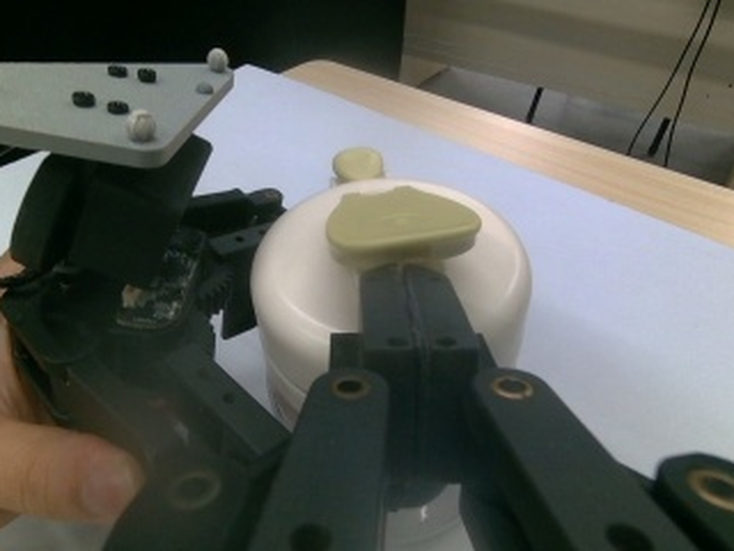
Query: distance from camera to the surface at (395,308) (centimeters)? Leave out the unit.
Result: 8.9
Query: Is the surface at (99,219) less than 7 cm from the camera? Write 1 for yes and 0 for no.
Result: 0
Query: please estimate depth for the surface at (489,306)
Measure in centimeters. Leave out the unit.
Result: 11.3
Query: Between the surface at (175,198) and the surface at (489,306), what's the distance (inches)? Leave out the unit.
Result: 3.0
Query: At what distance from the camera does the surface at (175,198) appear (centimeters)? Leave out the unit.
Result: 11.5
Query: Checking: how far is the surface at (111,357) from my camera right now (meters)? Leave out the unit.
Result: 0.126
